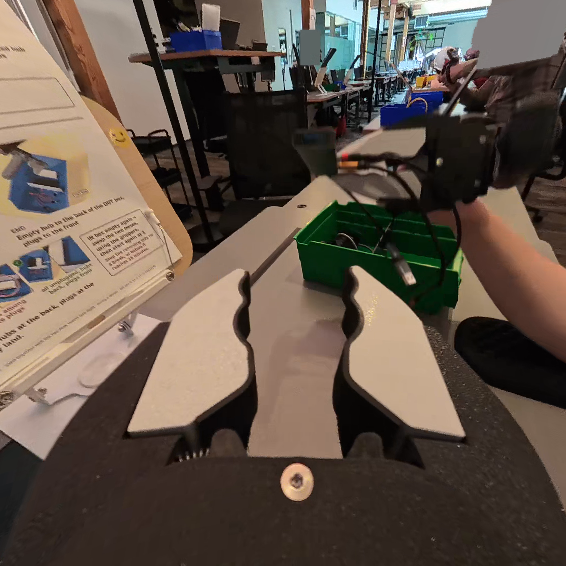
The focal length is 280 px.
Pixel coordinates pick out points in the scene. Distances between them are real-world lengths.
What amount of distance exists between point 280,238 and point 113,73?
5.235 m

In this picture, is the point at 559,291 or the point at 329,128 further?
the point at 559,291

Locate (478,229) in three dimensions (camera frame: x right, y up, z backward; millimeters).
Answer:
(243, 66, -326)

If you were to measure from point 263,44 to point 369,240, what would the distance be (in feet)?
8.762

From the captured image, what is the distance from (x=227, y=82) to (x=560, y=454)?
5.819m

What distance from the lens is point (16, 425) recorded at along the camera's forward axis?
0.376 meters

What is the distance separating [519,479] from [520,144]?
0.729ft

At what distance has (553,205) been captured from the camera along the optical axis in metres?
2.253

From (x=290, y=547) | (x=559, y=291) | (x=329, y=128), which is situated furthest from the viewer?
(x=559, y=291)

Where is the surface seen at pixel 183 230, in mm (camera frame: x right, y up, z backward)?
(-146, 78, -424)

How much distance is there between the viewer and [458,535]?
0.041 m

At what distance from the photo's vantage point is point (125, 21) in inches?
170.15

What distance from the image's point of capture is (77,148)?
32.2 cm

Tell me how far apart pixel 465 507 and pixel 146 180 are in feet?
1.442

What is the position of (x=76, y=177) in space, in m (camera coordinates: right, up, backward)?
(-0.223, 0.114, -0.320)

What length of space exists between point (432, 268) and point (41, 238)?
1.598 feet

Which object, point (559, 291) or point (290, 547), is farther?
point (559, 291)

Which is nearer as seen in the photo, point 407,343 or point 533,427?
point 407,343

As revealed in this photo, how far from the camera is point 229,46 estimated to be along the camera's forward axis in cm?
239.5

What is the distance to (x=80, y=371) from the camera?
0.431 metres

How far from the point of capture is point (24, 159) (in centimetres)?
28.7

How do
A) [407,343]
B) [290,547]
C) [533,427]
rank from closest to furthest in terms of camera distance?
1. [290,547]
2. [407,343]
3. [533,427]

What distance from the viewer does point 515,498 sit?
0.047m
